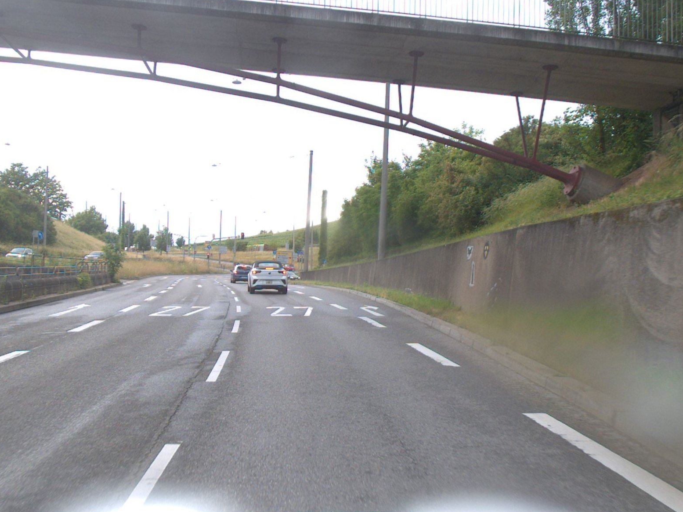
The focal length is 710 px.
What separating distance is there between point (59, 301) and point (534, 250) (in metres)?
17.6

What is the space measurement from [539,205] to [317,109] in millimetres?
8065

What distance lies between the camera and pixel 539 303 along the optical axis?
13948 mm

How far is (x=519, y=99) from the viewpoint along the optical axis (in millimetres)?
20529

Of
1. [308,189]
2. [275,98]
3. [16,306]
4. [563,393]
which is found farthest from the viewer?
[308,189]

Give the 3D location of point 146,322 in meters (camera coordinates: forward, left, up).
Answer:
(16.89, 4.67, -1.51)

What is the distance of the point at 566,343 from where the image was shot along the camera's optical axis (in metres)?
10.6

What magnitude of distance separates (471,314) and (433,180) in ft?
56.3

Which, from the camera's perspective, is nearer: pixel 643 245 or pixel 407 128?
pixel 643 245

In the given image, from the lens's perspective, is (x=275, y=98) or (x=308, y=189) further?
(x=308, y=189)

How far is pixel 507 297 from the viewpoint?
1610cm

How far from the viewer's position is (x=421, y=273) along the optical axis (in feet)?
87.6

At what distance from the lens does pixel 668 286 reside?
908cm

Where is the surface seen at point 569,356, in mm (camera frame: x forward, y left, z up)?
(9632, -3064, -1283)

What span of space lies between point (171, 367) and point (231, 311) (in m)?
10.4

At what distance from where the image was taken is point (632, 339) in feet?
32.5

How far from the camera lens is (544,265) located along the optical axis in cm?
1390

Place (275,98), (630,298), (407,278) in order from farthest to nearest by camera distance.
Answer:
1. (407,278)
2. (275,98)
3. (630,298)

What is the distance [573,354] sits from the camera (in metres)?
9.78

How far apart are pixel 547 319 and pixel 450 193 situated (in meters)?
14.9

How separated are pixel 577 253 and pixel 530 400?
5.03 m

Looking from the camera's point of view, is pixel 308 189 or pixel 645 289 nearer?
pixel 645 289

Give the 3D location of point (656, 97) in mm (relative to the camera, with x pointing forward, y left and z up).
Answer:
(20473, -8990, 4311)
